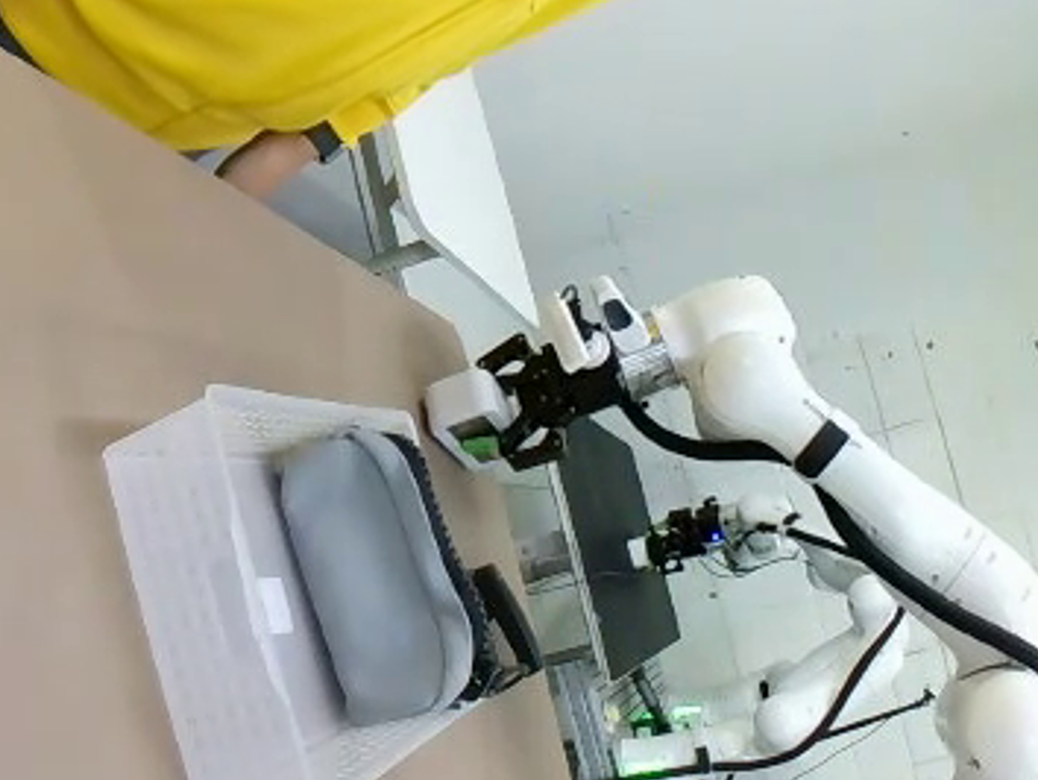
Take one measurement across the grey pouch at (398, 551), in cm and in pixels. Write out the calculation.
Real size ≈ 18.3 cm
Opposite edges: (358, 431), (449, 704)
Size in the image = √((449 - 358)² + (704 - 431)²) = 288 px
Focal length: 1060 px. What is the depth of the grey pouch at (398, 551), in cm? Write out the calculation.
Depth = focal length × real size / size in the image = 1060 × 18.3 / 288 = 67.4 cm
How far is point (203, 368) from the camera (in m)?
0.642
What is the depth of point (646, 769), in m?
2.071
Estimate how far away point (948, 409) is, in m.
3.331
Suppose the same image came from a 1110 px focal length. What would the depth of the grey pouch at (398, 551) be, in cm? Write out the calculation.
Depth = focal length × real size / size in the image = 1110 × 18.3 / 288 = 70.5 cm
